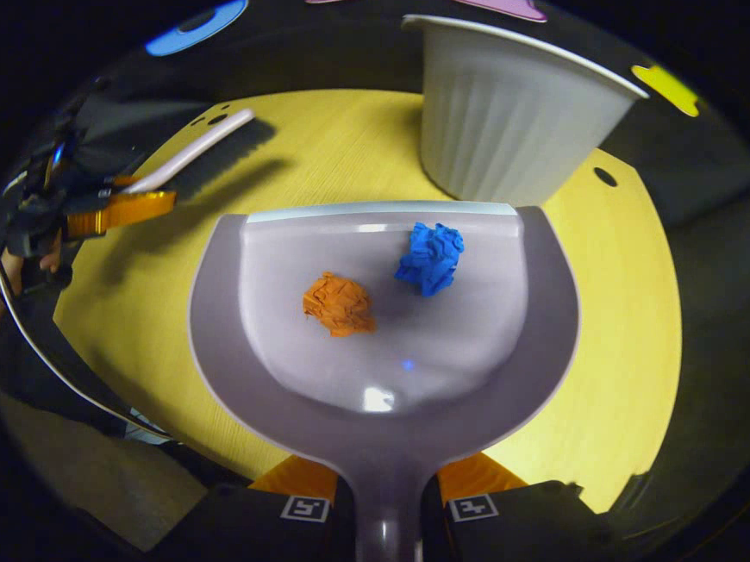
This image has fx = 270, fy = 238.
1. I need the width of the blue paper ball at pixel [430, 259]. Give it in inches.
1
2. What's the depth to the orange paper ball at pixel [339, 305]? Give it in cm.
15
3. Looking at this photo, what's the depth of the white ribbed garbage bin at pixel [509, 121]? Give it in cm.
13
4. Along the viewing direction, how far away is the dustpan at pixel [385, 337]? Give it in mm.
149
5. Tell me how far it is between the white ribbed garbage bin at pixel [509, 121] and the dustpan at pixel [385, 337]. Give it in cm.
19
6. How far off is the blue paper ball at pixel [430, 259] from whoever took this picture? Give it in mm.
150
